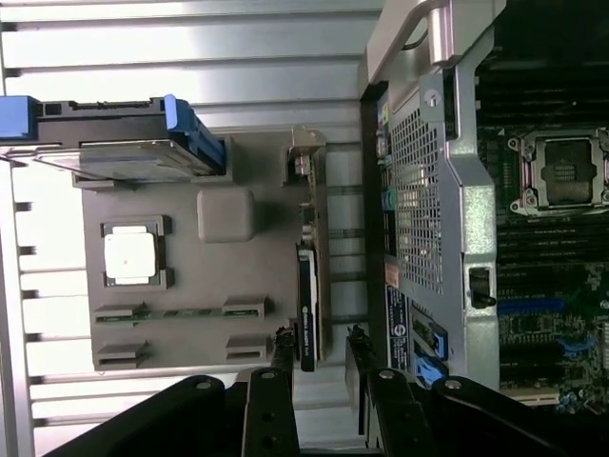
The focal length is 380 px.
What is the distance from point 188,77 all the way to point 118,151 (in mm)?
168

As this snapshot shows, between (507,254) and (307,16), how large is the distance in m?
0.28

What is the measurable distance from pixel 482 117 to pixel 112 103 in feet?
0.95

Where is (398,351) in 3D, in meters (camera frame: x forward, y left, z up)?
(0.333, -0.084, -0.106)

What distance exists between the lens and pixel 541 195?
32.7cm

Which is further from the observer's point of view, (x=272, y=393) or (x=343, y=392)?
(x=343, y=392)

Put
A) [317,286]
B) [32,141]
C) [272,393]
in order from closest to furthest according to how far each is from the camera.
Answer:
[272,393] → [32,141] → [317,286]

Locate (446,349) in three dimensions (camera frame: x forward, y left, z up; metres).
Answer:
(0.202, -0.078, -0.063)

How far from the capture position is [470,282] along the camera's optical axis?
0.18m

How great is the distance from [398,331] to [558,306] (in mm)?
147

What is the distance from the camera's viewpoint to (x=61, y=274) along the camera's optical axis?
0.34 m

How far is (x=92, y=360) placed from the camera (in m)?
0.32

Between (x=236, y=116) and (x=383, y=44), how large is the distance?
0.15m

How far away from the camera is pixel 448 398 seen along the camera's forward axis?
9.5 centimetres

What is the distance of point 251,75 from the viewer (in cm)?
33.7

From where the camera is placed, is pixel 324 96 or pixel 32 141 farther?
pixel 324 96

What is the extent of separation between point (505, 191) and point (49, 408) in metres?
0.46

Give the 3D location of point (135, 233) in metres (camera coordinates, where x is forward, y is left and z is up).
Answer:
(0.320, 0.144, -0.001)

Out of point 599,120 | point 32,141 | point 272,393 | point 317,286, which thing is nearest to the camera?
point 272,393

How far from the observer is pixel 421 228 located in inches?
9.35

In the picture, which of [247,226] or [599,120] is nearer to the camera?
[247,226]

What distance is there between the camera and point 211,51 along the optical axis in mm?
336

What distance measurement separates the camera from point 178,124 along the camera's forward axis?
0.18 metres
